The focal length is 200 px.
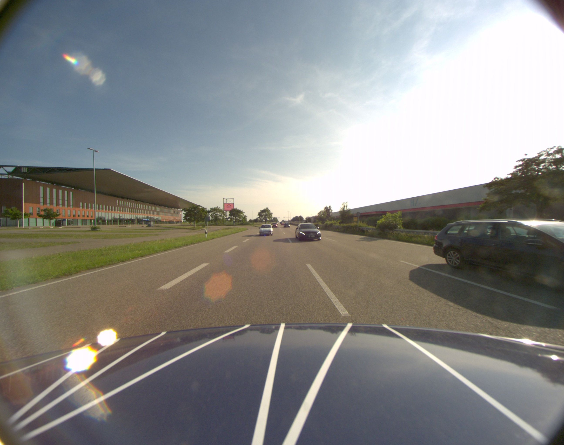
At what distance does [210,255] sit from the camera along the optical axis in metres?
10.5

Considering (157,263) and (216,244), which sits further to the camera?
(216,244)

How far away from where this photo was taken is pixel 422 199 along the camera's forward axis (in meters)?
56.0

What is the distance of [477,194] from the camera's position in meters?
40.3

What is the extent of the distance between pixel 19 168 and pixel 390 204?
130 metres

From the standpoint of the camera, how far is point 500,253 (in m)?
4.73

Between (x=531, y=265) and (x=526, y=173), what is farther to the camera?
(x=526, y=173)

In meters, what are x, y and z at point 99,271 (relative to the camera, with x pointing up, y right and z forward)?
(-1.78, -6.90, 7.46)

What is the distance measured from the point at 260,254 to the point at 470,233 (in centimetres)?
859

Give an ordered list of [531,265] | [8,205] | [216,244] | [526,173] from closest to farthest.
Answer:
1. [531,265]
2. [216,244]
3. [526,173]
4. [8,205]

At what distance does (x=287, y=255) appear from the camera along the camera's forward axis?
399 inches

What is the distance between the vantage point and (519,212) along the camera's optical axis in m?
42.1

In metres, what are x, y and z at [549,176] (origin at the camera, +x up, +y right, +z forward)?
(5.42, 30.03, 22.32)

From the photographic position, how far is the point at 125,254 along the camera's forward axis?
1075 cm

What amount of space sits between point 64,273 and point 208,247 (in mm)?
7998

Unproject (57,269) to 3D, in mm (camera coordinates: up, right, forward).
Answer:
(-1712, -8521, 7488)

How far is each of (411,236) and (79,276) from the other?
1225 cm

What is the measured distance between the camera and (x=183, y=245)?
14.6 meters

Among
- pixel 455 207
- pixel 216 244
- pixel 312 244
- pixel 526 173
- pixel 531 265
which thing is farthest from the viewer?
pixel 455 207

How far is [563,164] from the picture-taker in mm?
22583

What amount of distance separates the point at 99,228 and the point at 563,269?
6553cm

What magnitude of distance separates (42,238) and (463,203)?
7613 cm

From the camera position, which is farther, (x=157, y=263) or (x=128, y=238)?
(x=128, y=238)
